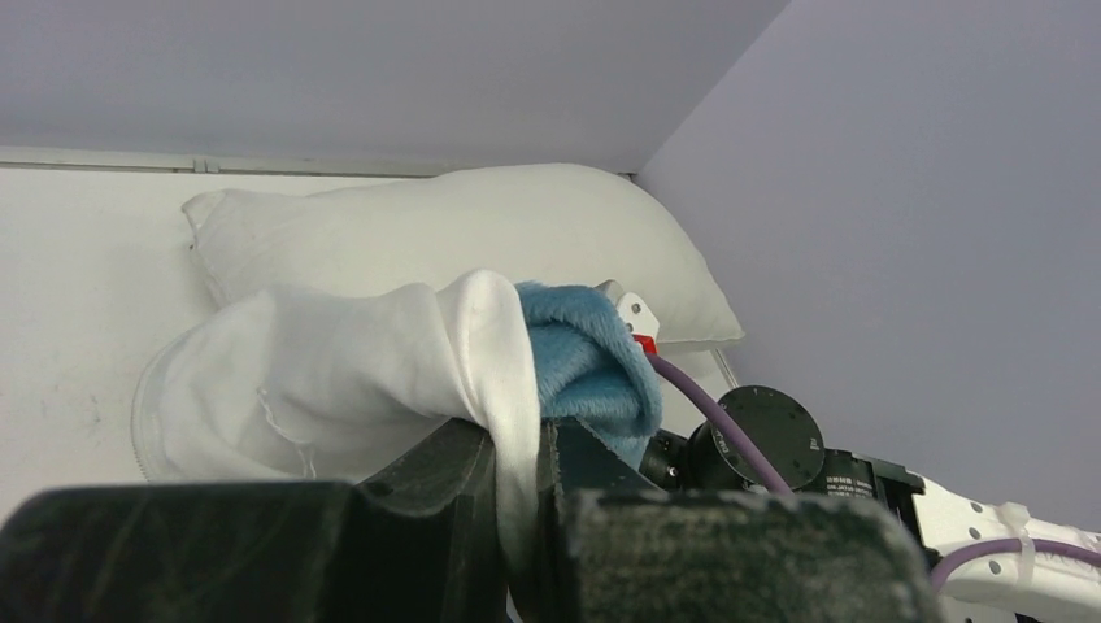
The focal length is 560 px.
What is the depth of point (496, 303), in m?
0.117
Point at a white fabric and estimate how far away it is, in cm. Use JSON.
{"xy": [314, 379], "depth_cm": 14.0}
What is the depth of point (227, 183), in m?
0.674
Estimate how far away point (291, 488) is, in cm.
3.3
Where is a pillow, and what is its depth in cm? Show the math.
Pixel: (552, 223)
Edges: (184, 212), (707, 267)
Span in the image = sqrt((707 - 184)**2 + (267 - 212)**2) = 526 px
Physical span ~ 59.7 cm
Depth = focal length * physical span / span in the image = 560 * 59.7 / 526 = 63.6 cm
